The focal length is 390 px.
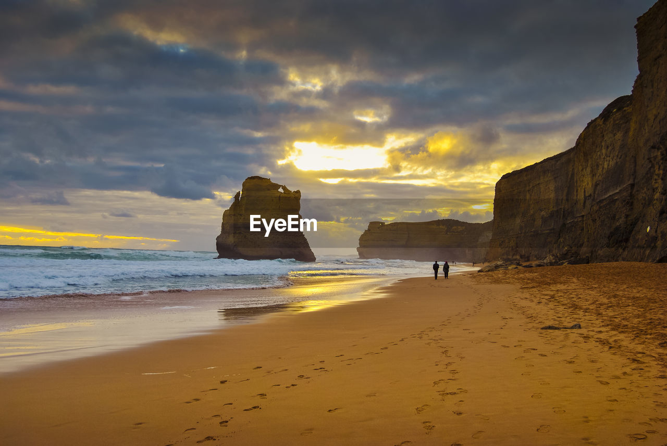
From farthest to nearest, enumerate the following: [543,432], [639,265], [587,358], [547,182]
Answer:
[547,182]
[639,265]
[587,358]
[543,432]

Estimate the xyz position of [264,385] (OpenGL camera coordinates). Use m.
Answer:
(-0.78, -1.86, -4.46)

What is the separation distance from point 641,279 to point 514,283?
7202mm

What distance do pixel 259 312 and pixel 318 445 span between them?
29.7 ft

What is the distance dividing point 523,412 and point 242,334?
589cm

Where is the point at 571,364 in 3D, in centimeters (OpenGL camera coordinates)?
(284, -168, -466)

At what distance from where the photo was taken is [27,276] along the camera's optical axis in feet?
66.5

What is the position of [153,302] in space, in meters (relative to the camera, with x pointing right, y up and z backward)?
(-6.54, -2.89, -14.27)

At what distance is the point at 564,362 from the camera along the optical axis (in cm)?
474

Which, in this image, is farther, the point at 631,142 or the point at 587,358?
the point at 631,142

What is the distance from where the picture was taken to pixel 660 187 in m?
17.9

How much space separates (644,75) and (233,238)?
61.7m

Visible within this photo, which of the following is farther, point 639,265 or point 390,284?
point 390,284

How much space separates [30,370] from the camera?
211 inches

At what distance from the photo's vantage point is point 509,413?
10.7 feet

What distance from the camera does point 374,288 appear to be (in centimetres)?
2166

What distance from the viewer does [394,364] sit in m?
5.13

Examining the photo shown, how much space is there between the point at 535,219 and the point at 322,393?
4782 centimetres

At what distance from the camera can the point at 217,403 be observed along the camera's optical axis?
3902 mm

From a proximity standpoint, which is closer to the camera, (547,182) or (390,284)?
(390,284)

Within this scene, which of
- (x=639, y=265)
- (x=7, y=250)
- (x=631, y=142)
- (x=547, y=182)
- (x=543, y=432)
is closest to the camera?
(x=543, y=432)

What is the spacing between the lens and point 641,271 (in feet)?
47.2

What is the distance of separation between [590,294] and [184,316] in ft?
38.9
